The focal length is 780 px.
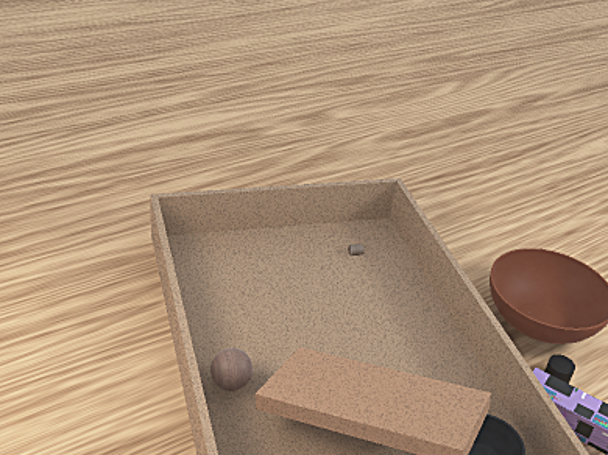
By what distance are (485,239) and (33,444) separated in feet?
2.493

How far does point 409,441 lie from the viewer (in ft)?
2.622

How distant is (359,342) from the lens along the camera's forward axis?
3.431 feet

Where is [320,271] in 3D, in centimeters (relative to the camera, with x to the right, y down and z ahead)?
(2.5, 6.6, 116.0)

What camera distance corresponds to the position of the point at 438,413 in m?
0.828

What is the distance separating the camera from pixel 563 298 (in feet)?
3.774

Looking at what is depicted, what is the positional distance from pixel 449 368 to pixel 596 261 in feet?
1.298

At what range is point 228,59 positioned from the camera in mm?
1749

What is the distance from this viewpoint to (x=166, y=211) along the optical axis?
1.167 meters

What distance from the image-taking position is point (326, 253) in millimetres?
1199

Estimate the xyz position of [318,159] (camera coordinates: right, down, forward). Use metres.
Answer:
(0.027, -0.125, 1.433)

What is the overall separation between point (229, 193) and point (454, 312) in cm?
37.7

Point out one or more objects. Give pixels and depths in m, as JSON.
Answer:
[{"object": "ball", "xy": [231, 370], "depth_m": 0.923}, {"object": "bowl", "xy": [494, 451], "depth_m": 0.911}]

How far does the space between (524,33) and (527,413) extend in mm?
1424

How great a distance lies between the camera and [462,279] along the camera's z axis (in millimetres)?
1064
